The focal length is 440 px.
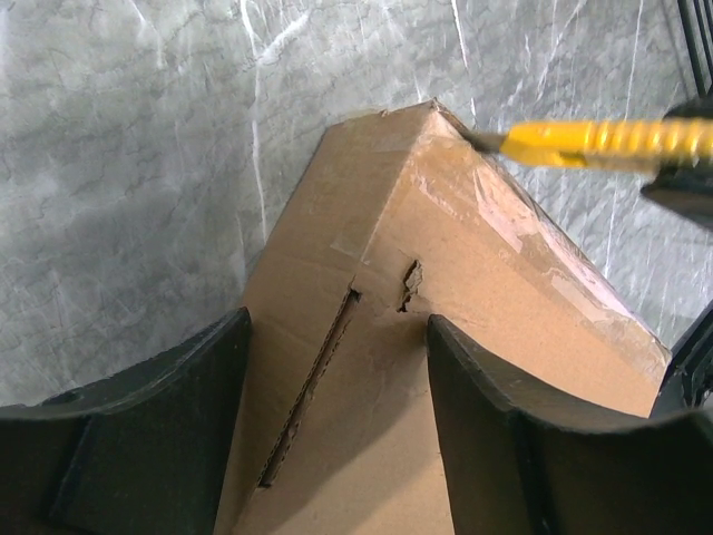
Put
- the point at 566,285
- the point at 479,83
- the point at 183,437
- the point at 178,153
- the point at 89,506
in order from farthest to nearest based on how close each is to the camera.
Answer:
the point at 479,83 > the point at 566,285 > the point at 178,153 > the point at 183,437 > the point at 89,506

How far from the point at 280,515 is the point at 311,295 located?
0.06 meters

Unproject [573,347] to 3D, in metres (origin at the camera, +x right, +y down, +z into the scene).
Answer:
(0.103, 0.036, 0.204)

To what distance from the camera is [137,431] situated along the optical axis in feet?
0.24

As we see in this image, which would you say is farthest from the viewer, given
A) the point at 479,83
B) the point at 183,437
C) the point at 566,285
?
the point at 479,83

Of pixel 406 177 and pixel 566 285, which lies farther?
pixel 566 285

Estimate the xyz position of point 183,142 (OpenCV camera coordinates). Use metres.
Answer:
(-0.060, -0.045, 0.151)

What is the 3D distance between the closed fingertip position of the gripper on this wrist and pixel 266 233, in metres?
0.05

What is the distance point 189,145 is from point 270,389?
8.9cm

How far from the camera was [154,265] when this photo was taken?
15.2 cm

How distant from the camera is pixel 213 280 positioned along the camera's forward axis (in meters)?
0.17

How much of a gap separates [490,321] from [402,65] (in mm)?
122

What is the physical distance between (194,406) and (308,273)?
57 millimetres

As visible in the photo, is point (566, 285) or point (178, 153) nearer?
point (178, 153)

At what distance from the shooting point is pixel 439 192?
138mm

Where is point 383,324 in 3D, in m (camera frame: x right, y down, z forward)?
(0.009, 0.017, 0.134)

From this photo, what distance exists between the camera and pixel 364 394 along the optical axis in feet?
0.44

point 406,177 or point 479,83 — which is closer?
point 406,177

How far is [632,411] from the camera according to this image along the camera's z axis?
0.26 meters

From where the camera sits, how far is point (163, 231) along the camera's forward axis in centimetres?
15.2

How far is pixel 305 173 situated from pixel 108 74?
7.4 cm

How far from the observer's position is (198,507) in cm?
10.2

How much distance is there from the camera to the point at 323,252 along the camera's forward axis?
0.459 feet

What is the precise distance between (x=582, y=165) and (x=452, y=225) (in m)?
0.04

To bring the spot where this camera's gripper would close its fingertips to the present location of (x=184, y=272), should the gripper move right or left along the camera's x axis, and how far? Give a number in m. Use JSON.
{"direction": "left", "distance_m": 0.056}

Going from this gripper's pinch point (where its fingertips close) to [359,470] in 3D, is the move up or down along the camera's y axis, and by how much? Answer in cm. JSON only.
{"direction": "down", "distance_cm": 4.6}

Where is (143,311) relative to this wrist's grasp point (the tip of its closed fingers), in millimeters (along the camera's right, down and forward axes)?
(-68, -3, 3)
